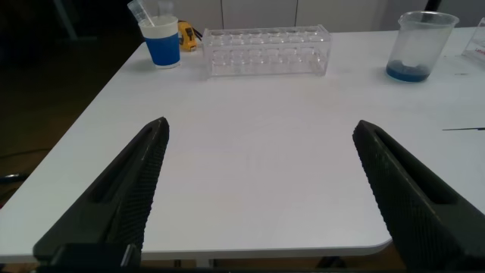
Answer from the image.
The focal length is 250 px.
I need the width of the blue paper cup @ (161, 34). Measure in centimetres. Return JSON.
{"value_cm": 6.3}
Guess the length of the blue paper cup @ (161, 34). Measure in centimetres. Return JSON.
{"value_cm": 9.7}
